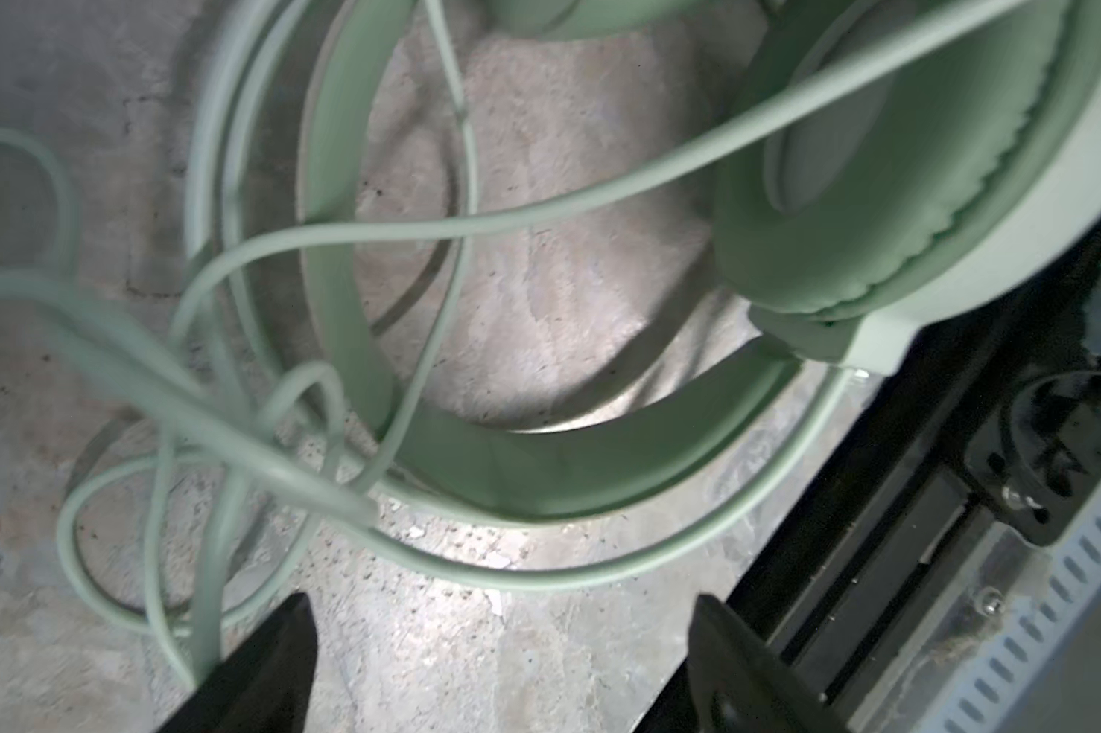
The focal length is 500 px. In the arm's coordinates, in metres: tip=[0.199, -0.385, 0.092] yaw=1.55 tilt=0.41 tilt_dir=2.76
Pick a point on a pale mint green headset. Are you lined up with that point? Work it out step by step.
Pale mint green headset: at (950, 114)
Where the gripper would land: (459, 463)
Offset right in the picture: about 0.087 m
Offset up in the picture: about 0.089 m
Picture right, in the arm's axes = (cos(yaw), sin(yaw)) = (cos(1.55), sin(1.55)) = (0.021, 1.000)
Picture up, in the arm's axes = (-sin(yaw), cos(yaw)) = (-1.000, 0.021)
Move = offset right * picture right + offset up * picture up = 0.087 * (0.021, 1.000) + 0.089 * (-1.000, 0.021) = (-0.087, 0.089) m
Goal = tip + move = (0.199, -0.385) + (-0.087, 0.089) = (0.112, -0.296) m
Distance to move = sqrt((-0.087)^2 + 0.089^2) = 0.124 m
Lined up (within 0.02 m)? 0.124 >= 0.02, so no
